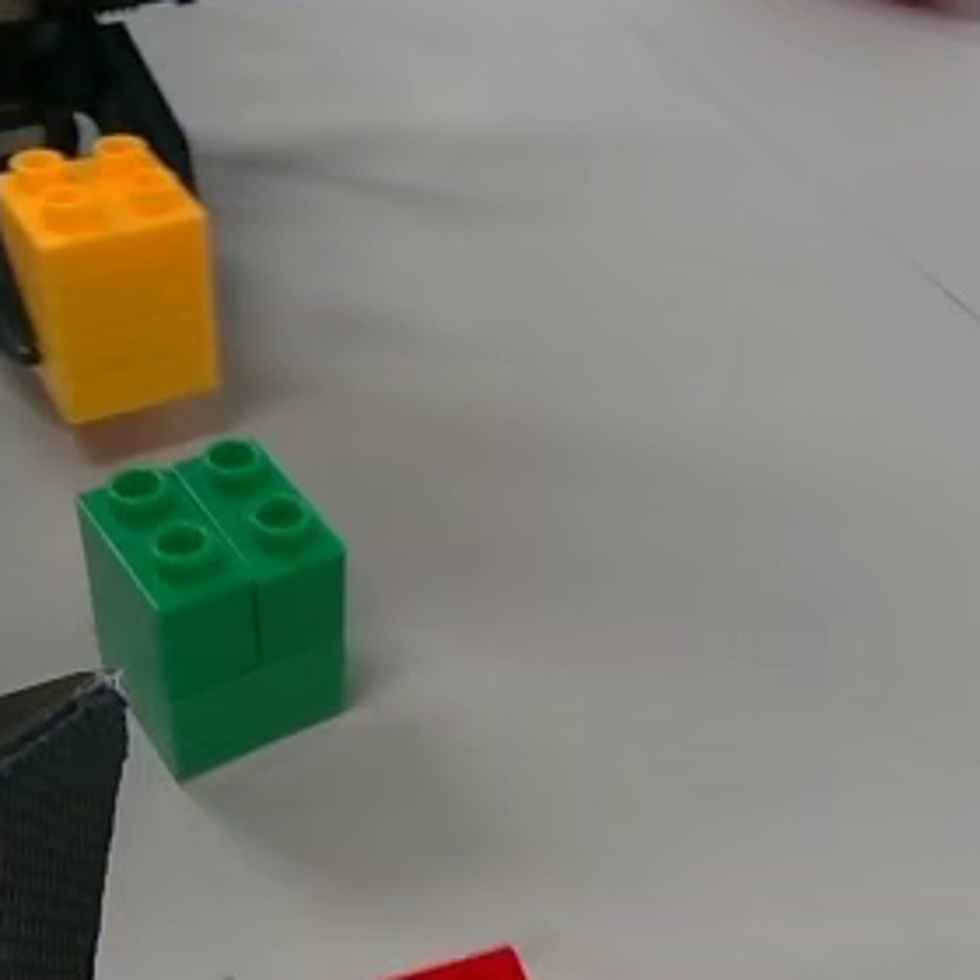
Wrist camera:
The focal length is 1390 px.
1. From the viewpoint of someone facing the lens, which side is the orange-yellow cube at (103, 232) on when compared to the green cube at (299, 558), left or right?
right
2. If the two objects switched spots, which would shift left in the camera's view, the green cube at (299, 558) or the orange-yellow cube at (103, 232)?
the green cube
